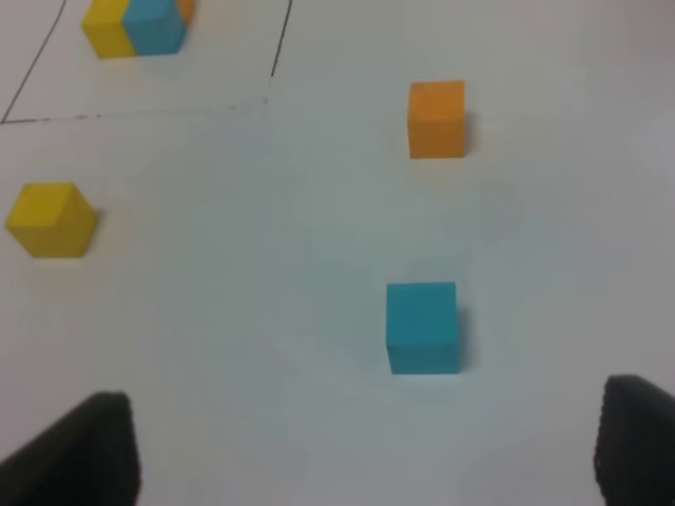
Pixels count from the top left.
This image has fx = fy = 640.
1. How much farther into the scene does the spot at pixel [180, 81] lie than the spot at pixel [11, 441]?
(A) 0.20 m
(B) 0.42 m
A
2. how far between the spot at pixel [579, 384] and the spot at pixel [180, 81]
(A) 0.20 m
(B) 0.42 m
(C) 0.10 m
B
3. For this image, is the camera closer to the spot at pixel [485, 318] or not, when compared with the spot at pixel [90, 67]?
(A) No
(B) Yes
B
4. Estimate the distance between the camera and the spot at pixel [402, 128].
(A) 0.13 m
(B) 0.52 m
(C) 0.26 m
B
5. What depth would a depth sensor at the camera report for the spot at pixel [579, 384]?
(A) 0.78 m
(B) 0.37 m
B
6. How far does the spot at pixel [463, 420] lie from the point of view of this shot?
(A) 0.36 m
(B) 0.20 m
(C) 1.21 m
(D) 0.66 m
A
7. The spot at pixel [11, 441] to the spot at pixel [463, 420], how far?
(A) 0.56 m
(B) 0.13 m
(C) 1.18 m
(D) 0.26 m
D
